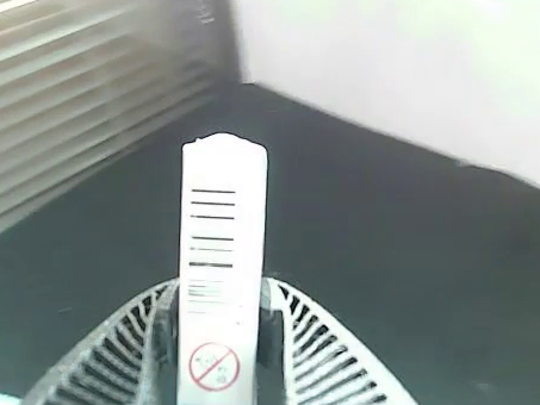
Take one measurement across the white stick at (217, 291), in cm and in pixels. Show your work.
True span ~ 1.8 cm
Opposite edges: (179, 291), (259, 293)
Span in the image = sqrt((259 - 179)**2 + (293 - 291)**2) = 80 px
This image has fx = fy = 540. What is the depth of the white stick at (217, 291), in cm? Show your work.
Depth = focal length * true span / span in the image = 540 * 1.8 / 80 = 12.2 cm
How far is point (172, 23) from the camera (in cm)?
70.5
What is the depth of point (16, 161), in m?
0.64
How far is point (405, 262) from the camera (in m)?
0.48
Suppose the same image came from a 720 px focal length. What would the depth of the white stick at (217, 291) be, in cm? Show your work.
Depth = focal length * true span / span in the image = 720 * 1.8 / 80 = 16.2 cm
